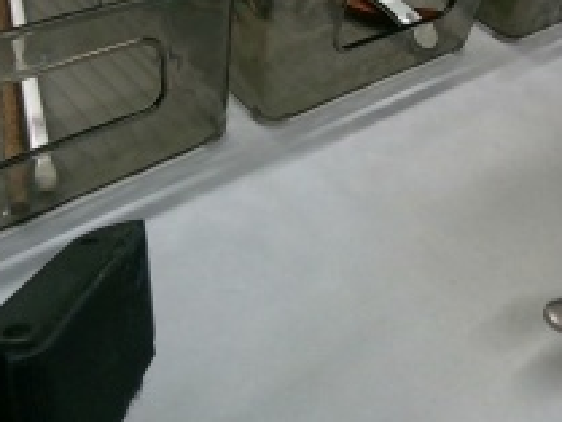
Out of point (246, 73) and point (221, 283), the one further from the camera is point (246, 73).
Between point (221, 283) and point (506, 404), the distance is 0.107 m.
From where the picture was taken, point (332, 38) is about 0.255 m away.
From the viewpoint of this photo, point (278, 90) is 0.259 m away.
The range from the camera to point (506, 404) is 0.191 m.
